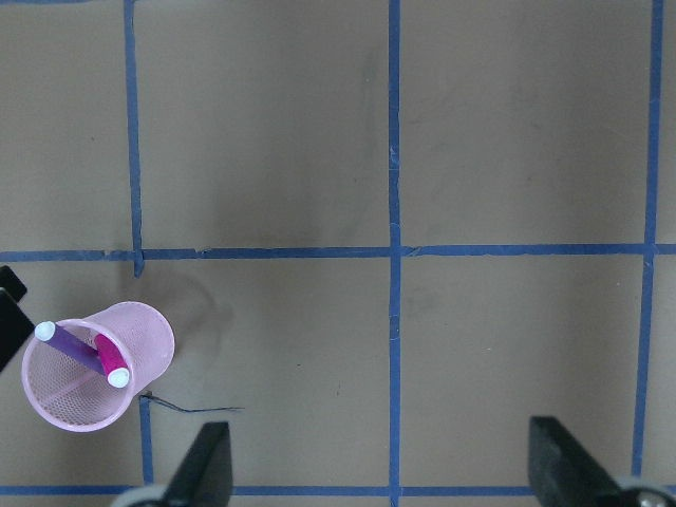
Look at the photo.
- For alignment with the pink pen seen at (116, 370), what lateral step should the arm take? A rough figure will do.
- left: 18 centimeters
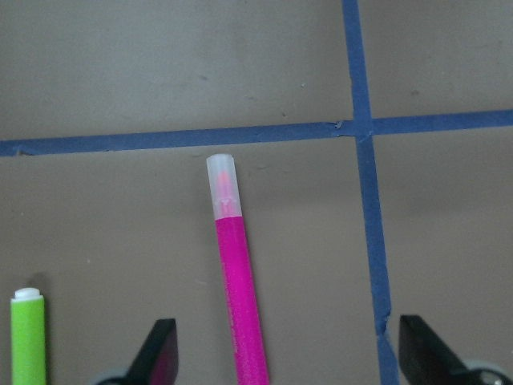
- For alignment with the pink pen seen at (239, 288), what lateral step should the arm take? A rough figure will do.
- left: 2 centimeters
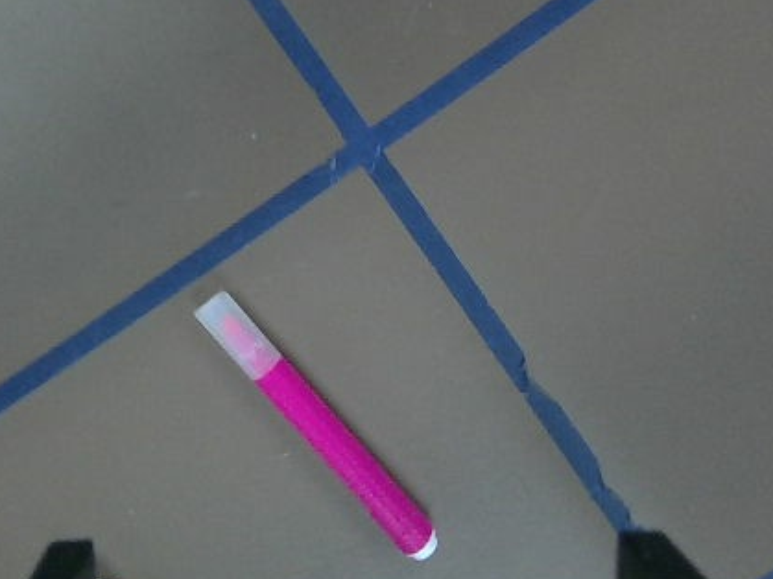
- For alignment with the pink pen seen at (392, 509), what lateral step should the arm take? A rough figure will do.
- right: 3 centimeters
